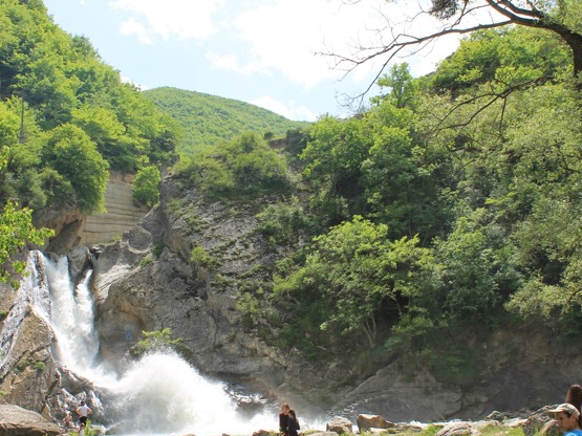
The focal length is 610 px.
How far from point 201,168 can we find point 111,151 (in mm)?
20472

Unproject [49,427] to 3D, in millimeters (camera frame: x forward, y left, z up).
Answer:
(16637, 6748, -5855)

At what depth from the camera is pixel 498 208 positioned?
104 feet

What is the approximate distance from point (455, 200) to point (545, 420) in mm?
22280

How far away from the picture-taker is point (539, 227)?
45.9 feet

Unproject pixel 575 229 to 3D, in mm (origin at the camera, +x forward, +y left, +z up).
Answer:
(13294, -5957, -240)

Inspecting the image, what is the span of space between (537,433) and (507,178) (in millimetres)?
20694

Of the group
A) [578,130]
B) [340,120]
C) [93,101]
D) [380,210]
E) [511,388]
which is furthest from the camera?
[93,101]

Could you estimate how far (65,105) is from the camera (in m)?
65.5

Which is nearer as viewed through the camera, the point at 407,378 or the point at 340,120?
the point at 407,378

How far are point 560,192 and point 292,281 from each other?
66.9 ft

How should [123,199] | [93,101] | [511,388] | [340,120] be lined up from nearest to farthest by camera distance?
[511,388] → [340,120] → [123,199] → [93,101]

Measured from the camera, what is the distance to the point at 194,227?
38.5 m

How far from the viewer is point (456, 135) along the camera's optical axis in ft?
52.8

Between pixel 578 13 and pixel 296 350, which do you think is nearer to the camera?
pixel 578 13

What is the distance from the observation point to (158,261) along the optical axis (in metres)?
37.9

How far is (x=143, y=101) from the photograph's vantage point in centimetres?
7406

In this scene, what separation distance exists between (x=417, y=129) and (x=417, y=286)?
46.7ft

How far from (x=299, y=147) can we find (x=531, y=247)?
117ft

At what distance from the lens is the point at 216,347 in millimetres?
32232

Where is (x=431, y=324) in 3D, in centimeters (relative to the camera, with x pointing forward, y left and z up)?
(2757, -622, -474)

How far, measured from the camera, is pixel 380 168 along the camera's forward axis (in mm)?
37516

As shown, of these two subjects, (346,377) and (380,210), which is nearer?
(346,377)
